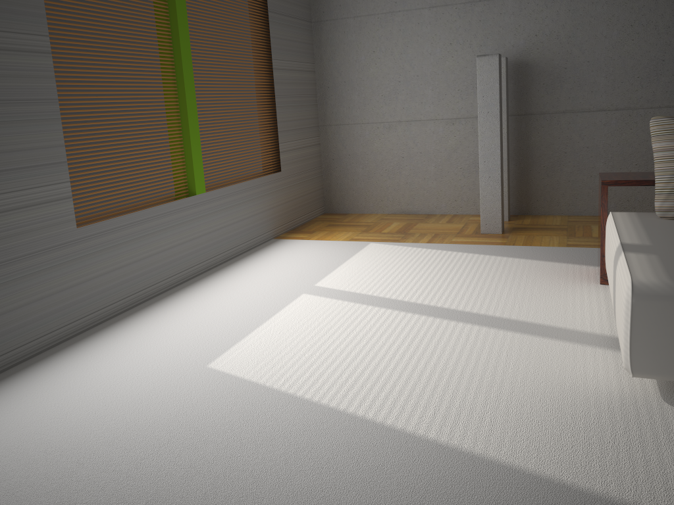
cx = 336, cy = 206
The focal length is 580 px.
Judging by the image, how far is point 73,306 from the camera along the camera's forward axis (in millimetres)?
3623

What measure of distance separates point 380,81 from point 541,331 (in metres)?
4.13

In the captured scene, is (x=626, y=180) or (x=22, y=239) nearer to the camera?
(x=22, y=239)

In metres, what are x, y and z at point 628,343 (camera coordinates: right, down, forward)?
(1.23, 0.58, 2.44)

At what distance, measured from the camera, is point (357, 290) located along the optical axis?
4181 millimetres

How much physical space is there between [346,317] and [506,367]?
3.70 ft

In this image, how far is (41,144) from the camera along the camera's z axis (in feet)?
11.2

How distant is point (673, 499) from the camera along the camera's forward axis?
1.87 m

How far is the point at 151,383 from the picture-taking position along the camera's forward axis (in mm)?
2924

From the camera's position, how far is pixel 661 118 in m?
3.68

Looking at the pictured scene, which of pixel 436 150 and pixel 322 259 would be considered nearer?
pixel 322 259

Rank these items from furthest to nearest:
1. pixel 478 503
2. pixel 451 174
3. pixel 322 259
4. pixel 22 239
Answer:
pixel 451 174 → pixel 322 259 → pixel 22 239 → pixel 478 503

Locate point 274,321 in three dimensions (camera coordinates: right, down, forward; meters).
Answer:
(-0.39, 0.73, 3.67)

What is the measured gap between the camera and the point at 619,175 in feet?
13.1

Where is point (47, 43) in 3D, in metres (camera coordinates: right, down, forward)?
(-1.71, -0.96, 3.44)

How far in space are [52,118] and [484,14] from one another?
4.49m

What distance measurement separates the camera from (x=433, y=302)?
382 centimetres

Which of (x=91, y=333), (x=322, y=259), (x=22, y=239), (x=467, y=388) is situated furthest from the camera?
(x=322, y=259)

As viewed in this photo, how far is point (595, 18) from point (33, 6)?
502 cm

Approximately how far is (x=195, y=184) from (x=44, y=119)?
151 cm

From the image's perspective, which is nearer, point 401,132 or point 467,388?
point 467,388

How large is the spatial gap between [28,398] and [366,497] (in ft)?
6.03

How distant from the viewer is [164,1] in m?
4.58
